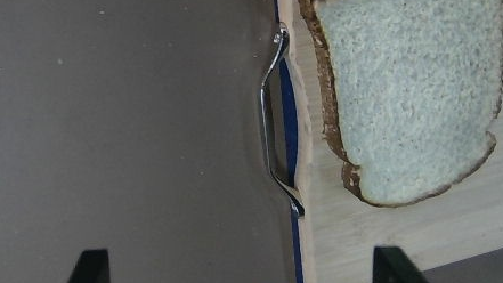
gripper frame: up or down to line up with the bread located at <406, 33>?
Move up.
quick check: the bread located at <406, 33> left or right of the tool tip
Right, as far as I can tell.
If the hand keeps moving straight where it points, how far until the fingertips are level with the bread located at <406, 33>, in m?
0.12 m from the fingertips.
